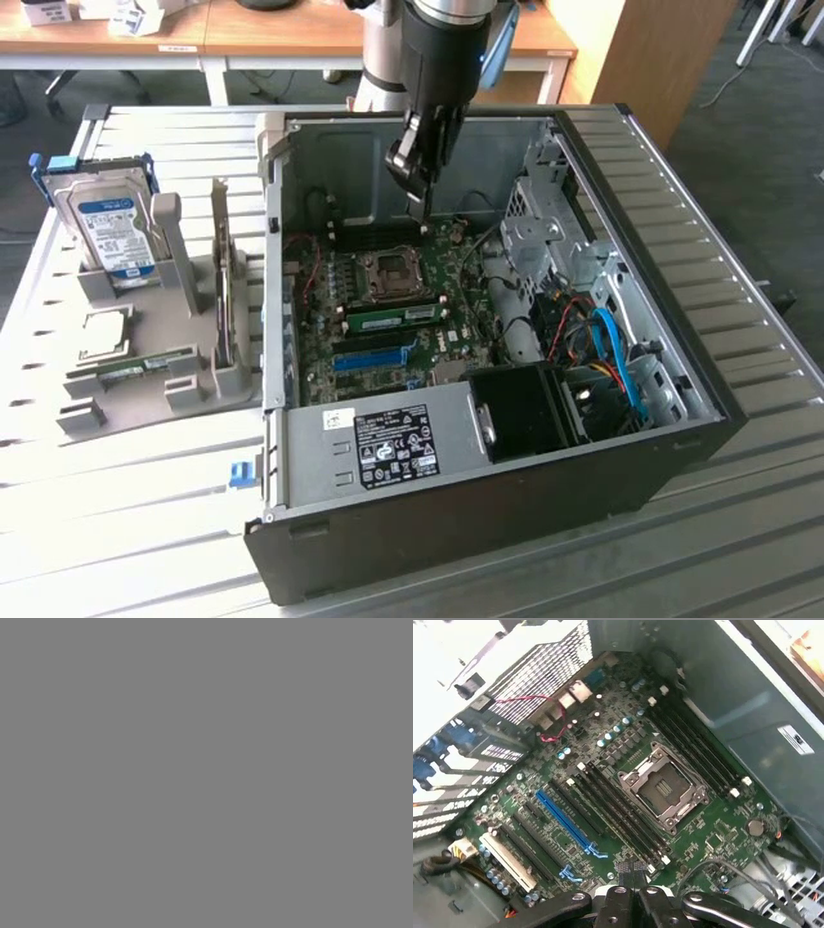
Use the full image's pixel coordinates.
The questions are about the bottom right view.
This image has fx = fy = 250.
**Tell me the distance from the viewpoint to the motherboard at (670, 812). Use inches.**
about 12.1in

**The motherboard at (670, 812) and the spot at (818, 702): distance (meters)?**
about 0.182m

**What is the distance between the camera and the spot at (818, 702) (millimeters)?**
about 167mm

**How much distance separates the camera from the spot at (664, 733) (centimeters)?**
about 31.2cm

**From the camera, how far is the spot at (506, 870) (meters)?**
about 0.307m

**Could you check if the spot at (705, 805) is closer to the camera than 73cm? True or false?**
true

